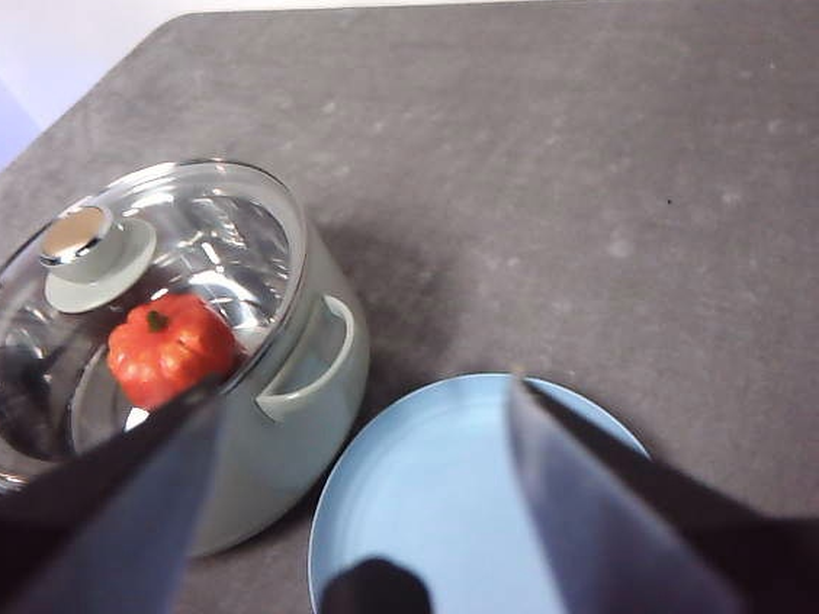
### Relative to the gripper's current aim, how far over and up or down is the blue plate seen at (420, 494)? In cm, please. Answer in a sentence.
You'd go 3.4 cm to the right and 20.3 cm down.

### Relative to the hand, does the lid seen at (206, 228) fall on the left or right? Tell me briefly.
Looks like left.

### Along the approach axis only, how far from the fingertips to the blue plate seen at (420, 494)? In cm, please. Answer in a sentence.
I'd say 20.6 cm.

